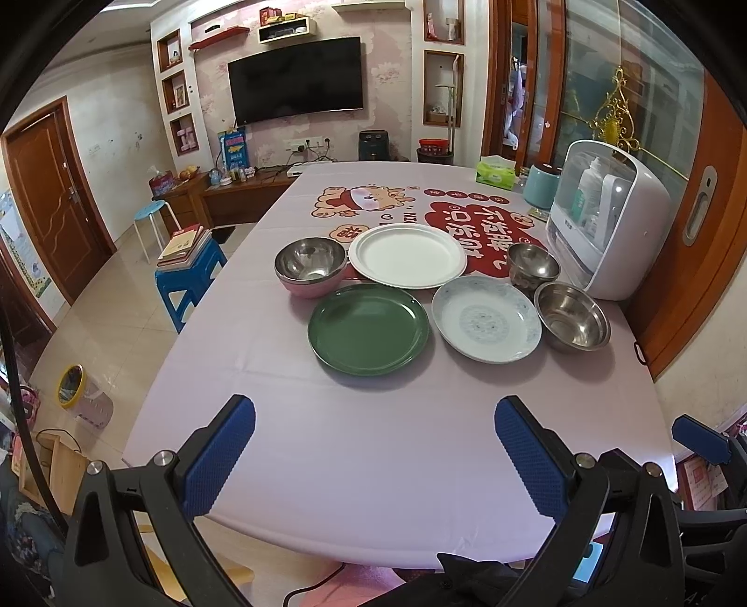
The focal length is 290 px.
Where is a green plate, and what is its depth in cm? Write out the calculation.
Position in the image: (364, 329)
Opposite edges: (308, 329), (429, 329)
Span in pixels = 429 − 308 = 121 px
Actual span ≈ 17.6 cm
Depth = focal length × actual span / span in pixels = 290 × 17.6 / 121 = 42.2 cm
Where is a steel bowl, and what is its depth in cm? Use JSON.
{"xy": [532, 266], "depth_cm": 47.7}
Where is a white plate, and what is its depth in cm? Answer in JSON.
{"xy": [489, 321], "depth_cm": 42.9}
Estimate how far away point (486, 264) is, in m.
0.538
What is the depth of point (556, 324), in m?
0.418
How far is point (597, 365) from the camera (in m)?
0.360
